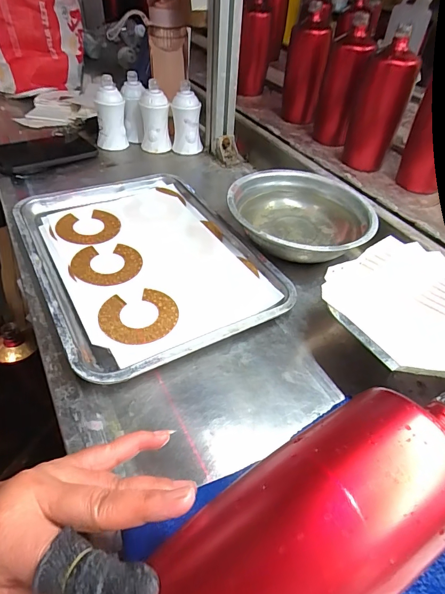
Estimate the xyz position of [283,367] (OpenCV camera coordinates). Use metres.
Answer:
(0.063, 0.072, 0.380)

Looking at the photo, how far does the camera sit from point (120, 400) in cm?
33.2

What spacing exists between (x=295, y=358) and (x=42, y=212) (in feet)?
1.34

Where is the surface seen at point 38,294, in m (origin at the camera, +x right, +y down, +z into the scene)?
(-0.203, -0.003, 0.406)

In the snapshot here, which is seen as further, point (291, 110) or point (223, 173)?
point (291, 110)

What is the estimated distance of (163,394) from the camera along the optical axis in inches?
13.41

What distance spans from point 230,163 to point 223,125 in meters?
0.07

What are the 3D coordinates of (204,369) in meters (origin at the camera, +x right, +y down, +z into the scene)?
(-0.018, 0.072, 0.366)

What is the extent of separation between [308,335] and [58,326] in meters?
0.26

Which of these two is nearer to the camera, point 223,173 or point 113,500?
point 113,500

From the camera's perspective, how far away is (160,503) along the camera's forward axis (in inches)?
7.59

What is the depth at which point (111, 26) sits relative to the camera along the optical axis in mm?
1058

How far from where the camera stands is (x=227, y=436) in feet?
1.05

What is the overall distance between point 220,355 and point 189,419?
7.6cm

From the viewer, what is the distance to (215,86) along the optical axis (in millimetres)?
650

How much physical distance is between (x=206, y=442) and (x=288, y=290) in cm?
20.0

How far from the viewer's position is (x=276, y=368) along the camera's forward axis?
0.38 meters

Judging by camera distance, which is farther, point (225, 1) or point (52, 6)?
point (52, 6)

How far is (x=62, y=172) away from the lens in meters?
0.64

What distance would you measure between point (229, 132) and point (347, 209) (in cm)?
29.1

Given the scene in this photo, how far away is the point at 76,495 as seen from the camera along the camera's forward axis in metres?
0.20

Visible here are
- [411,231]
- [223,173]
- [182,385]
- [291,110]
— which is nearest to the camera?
[182,385]

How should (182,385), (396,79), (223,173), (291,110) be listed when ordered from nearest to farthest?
1. (182,385)
2. (396,79)
3. (223,173)
4. (291,110)
